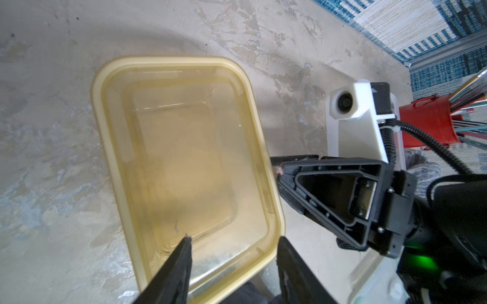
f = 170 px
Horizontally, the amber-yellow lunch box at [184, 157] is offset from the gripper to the left.
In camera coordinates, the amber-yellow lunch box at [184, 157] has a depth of 7.3 inches.
